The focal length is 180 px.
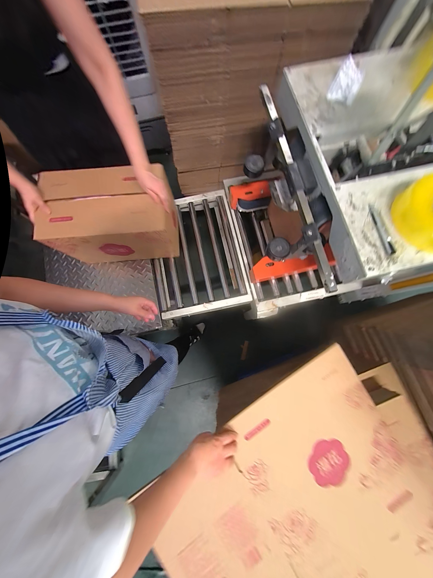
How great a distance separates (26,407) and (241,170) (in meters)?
1.266

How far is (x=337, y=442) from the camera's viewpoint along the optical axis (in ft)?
1.737

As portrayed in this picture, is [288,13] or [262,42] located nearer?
[288,13]

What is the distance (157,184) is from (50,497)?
685 millimetres

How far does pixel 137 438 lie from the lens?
1.138 m

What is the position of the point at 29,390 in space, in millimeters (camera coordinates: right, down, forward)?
(-204, 111, 200)

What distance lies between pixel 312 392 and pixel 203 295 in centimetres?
85.4

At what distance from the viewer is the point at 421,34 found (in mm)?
506

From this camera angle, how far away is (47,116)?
56.9 centimetres

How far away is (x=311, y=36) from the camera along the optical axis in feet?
1.911

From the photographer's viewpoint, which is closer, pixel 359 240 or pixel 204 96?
pixel 359 240

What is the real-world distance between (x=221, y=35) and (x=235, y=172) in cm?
56.1

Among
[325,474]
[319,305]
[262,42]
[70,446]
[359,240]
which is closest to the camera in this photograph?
[70,446]

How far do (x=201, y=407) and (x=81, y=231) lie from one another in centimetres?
118.7

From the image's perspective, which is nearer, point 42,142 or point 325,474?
point 325,474

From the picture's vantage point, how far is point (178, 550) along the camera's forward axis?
1.439ft

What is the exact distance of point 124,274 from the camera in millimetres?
870

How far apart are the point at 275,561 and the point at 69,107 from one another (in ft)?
4.606

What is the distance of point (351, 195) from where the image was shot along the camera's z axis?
18.67 inches

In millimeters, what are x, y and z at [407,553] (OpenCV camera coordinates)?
(522, 722, 501)

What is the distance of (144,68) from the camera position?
93.6cm

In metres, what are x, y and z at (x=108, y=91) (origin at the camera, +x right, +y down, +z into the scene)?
(-0.279, -0.508, 0.473)

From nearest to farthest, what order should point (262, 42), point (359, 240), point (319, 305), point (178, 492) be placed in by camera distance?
point (178, 492), point (359, 240), point (262, 42), point (319, 305)
